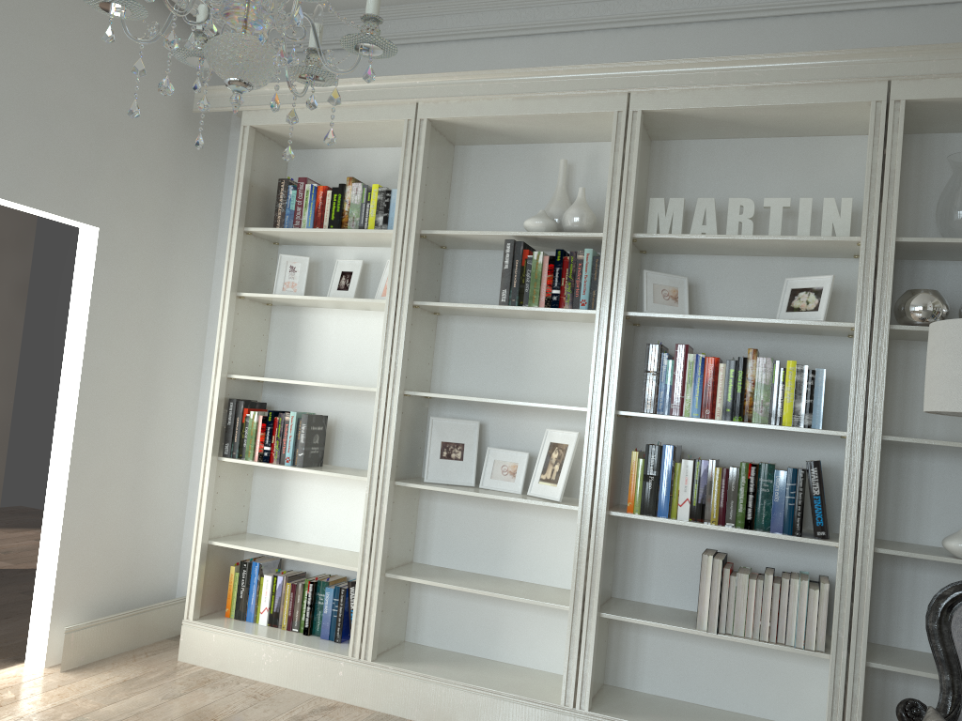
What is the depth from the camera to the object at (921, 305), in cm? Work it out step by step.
Edge pixels: (894, 308), (948, 308)
Actual size across the line of sight ≈ 20.3 cm
Size in the image = 948 − 894 = 54 px
Focal length ≈ 830 px
Depth = focal length × actual size ÷ size in the image = 830 × 20.3 ÷ 54 = 312.0 cm
